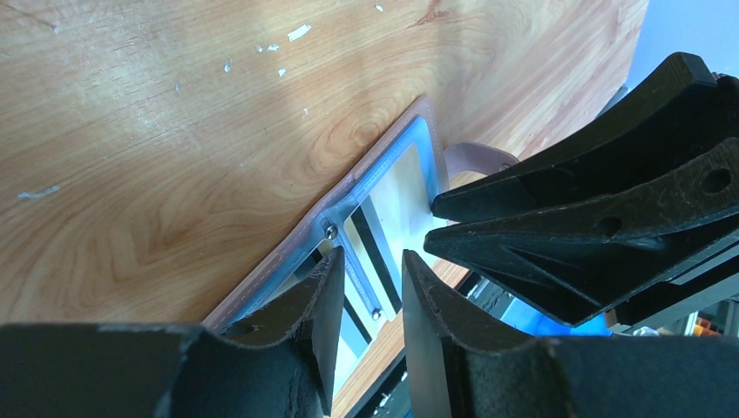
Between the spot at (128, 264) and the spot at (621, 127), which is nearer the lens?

spot at (128, 264)

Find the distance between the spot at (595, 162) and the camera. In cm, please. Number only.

16

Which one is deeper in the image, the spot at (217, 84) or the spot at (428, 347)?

spot at (217, 84)

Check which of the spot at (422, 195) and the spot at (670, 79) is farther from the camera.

spot at (422, 195)

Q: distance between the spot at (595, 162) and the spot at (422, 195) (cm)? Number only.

8

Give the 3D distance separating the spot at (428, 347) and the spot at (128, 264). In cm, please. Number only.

8

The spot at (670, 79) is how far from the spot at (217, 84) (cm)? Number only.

16

